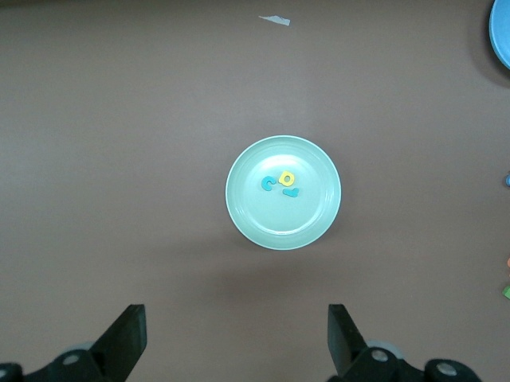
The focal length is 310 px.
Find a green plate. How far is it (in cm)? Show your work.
Location: (284, 189)
Endpoints: (225, 192), (340, 192)
Size in the image = 340 − 225 = 115 px
Physical size ≈ 19.8 cm
Depth = focal length × physical size ÷ size in the image = 310 × 19.8 ÷ 115 = 53.4 cm
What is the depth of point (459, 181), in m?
0.556
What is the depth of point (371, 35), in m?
0.536
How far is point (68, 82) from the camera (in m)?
0.541
